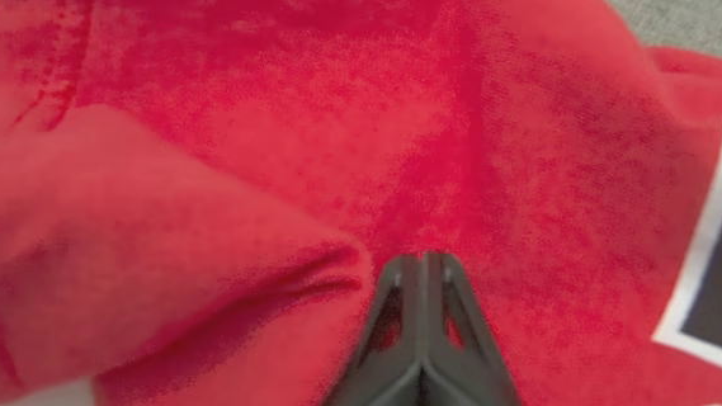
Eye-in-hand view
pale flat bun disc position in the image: Pale flat bun disc not found.
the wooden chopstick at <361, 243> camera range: Not in view.
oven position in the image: Not in view.
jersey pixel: <350, 45>
